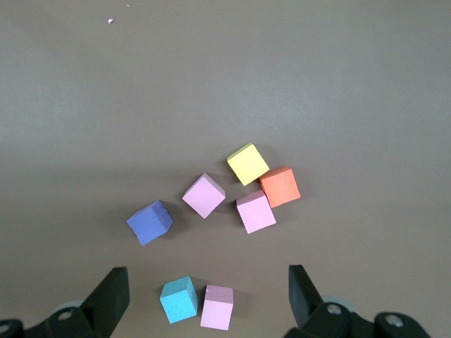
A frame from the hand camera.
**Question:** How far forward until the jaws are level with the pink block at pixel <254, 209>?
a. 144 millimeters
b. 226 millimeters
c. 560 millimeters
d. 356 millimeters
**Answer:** d

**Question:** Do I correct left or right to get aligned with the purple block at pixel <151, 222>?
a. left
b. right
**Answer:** a

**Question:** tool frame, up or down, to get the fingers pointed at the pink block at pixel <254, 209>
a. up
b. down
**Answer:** b

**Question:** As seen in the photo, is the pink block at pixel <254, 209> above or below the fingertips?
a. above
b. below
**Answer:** a

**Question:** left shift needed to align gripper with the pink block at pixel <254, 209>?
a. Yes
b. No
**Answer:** b

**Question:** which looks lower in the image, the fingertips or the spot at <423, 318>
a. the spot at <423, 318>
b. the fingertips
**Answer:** a

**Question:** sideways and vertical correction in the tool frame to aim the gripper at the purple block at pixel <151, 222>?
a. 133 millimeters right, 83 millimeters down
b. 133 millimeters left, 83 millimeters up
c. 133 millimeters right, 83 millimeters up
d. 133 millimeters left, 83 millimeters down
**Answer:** d

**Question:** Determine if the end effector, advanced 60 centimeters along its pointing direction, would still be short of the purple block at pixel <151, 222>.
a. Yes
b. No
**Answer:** b

